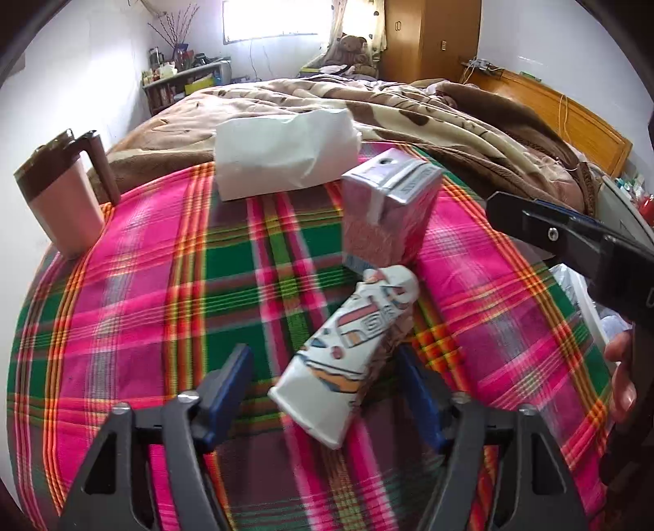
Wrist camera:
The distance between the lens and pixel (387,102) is 0.60 m.
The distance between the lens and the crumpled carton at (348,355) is 0.09 m.
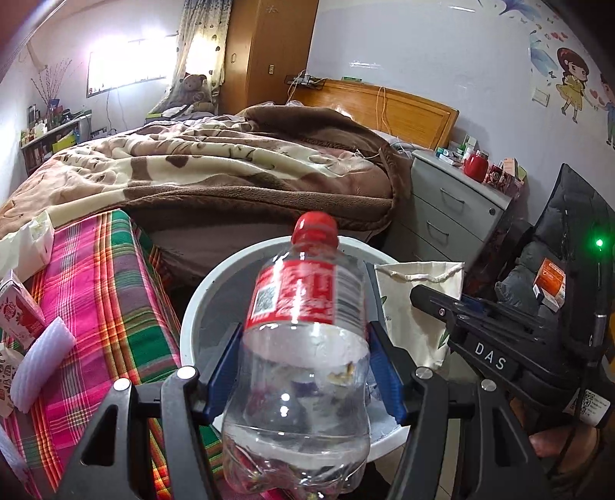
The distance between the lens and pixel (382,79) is 1.10 m.
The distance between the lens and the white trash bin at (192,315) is 0.19 m.
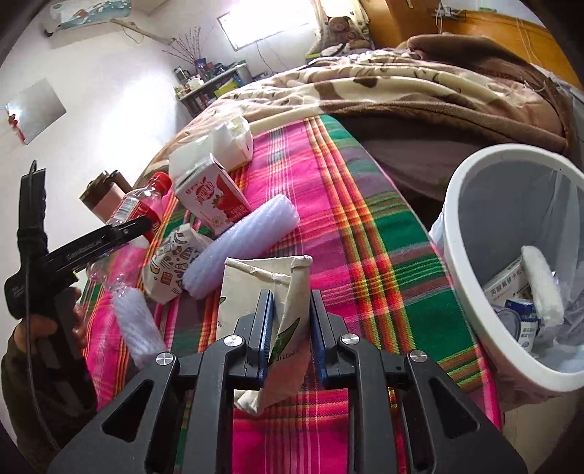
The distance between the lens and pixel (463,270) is 0.11 m.
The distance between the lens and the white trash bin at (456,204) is 0.13 m.
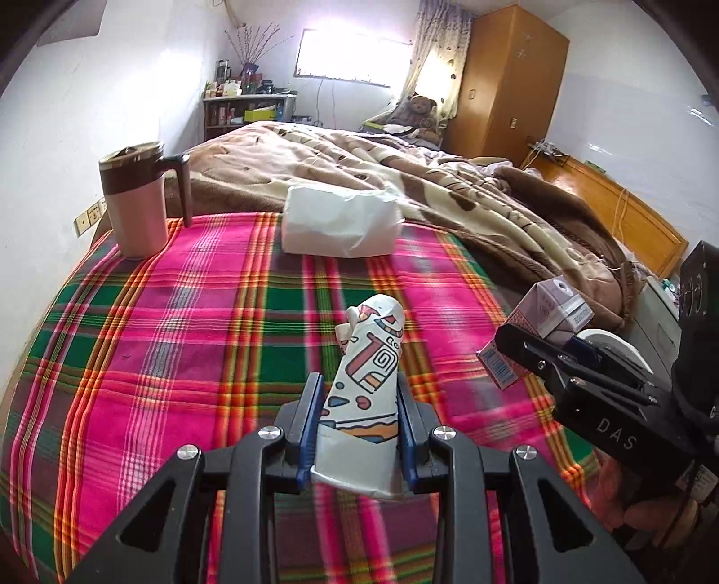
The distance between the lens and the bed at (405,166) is 0.85 m.
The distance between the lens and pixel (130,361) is 0.17 m.
